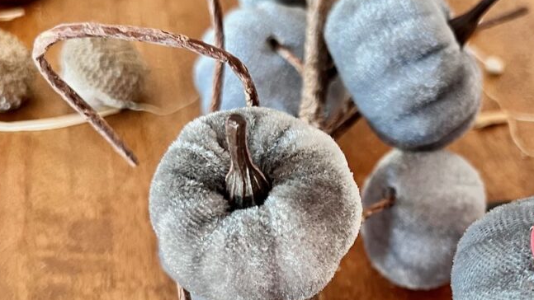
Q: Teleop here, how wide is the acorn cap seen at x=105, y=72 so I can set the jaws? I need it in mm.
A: 22 mm
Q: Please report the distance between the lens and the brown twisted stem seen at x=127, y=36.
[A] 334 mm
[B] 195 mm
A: [B]
